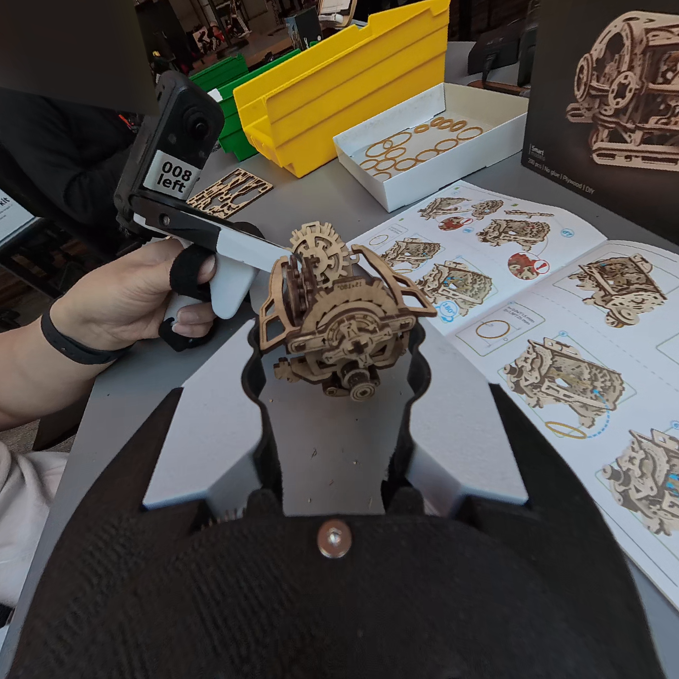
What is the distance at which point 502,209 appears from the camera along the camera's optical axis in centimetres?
23.6

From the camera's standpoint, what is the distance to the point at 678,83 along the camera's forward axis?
0.147 meters

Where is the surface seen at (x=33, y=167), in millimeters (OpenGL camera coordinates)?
(-691, 389, -651)

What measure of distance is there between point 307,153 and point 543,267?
359mm

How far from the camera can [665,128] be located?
0.522 ft

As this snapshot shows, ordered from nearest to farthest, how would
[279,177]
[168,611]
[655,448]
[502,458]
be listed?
1. [168,611]
2. [502,458]
3. [655,448]
4. [279,177]

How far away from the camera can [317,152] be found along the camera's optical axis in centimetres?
41.6

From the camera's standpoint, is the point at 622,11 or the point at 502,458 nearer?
the point at 502,458

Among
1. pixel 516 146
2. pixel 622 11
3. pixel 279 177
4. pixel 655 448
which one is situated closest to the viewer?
pixel 655 448

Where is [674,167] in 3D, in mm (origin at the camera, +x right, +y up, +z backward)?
(192, 98, -162)

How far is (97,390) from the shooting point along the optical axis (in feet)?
0.918

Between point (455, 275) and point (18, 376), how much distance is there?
0.394m

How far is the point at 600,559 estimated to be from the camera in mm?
51

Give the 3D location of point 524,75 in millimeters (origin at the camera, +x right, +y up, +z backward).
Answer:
(240, 339, -366)

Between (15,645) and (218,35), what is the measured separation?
14.855 ft

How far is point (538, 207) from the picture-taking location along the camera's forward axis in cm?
22.3

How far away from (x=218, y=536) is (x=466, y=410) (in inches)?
2.60

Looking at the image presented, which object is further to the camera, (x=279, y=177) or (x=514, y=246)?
(x=279, y=177)

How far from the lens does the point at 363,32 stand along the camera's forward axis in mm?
503

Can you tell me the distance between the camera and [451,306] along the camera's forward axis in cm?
19.4

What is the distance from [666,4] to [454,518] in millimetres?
257

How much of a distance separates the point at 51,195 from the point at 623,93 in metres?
1.029

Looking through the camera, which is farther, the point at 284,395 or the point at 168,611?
the point at 284,395
